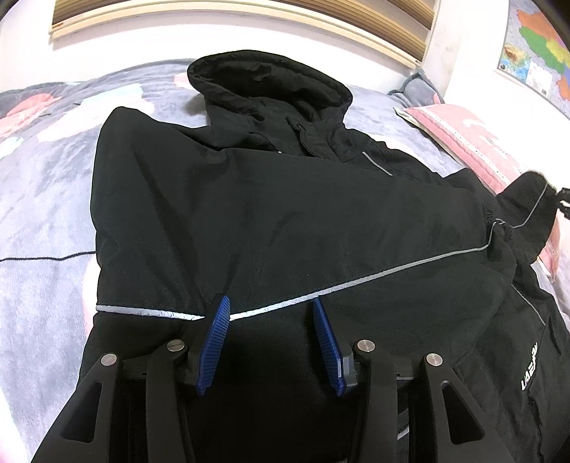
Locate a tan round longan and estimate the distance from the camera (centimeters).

I can't answer that: there isn't a tan round longan in the photo.

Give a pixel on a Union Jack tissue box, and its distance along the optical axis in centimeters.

I can't answer that: there isn't a Union Jack tissue box in the photo.

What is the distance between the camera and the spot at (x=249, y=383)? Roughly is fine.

9 cm

